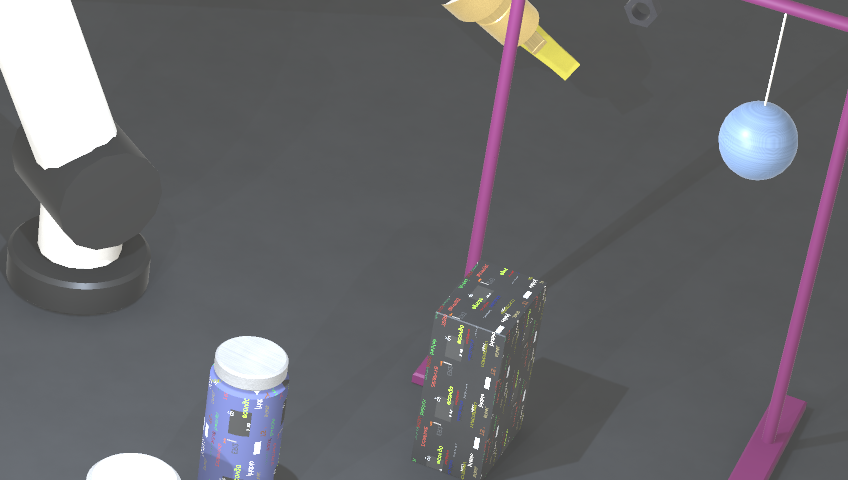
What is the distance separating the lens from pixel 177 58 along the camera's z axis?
2.983 m

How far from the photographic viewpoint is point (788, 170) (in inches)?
116.47

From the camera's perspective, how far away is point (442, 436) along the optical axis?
2415 mm

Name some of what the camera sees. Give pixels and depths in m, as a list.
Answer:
- ball (758, 140): 2.350 m
- nut (640, 17): 2.364 m

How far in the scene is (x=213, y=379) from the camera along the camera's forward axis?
2.274 m

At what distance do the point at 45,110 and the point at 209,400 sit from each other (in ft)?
1.084

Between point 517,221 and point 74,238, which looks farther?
point 517,221

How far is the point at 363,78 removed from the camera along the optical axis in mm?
3001

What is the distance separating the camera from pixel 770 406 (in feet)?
8.192

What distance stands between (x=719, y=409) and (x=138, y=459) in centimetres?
61.0

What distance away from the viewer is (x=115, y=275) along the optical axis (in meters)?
2.557

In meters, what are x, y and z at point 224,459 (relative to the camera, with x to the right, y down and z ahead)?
(-0.162, 0.178, 2.295)

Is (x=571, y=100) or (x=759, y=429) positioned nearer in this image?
(x=759, y=429)

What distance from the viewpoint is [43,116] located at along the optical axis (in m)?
2.455

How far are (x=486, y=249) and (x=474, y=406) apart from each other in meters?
0.383

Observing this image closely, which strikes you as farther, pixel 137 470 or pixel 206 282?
pixel 206 282

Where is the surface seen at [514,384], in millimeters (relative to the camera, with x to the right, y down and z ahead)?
(77, 124, 2425)

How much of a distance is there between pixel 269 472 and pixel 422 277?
424mm
